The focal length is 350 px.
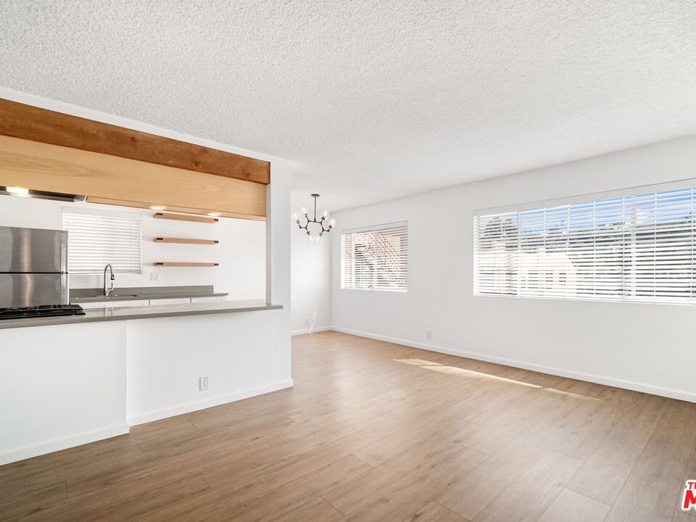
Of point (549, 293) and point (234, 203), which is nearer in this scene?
point (234, 203)

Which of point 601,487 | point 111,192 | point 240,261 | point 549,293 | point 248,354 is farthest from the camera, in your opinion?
point 240,261

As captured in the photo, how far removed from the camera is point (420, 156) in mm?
4151

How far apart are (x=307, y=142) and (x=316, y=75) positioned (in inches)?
49.1

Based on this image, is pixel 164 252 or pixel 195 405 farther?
pixel 164 252

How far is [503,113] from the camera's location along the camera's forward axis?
3.00 meters

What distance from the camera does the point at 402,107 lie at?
9.48 feet

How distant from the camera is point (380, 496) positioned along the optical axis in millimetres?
2075

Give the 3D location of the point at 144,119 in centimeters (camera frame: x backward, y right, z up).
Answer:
(-310, -178, 124)

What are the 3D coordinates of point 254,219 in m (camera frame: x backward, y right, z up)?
(-4.07, -1.08, 0.48)

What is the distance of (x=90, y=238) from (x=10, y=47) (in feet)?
10.9

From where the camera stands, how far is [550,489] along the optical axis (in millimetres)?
2141

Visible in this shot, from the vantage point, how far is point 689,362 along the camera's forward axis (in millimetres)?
3533

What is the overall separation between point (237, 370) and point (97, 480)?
1530mm

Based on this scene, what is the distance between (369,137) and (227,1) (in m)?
1.96

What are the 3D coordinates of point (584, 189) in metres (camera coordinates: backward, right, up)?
(-4.25, 2.87, 0.87)

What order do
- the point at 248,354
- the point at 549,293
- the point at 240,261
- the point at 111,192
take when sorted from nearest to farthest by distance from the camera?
the point at 111,192
the point at 248,354
the point at 549,293
the point at 240,261

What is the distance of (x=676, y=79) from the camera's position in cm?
247

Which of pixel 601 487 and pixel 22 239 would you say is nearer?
pixel 601 487

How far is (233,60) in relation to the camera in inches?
88.1

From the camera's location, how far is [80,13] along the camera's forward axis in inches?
71.6

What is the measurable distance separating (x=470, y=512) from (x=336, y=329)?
5969 millimetres

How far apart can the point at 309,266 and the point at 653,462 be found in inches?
242
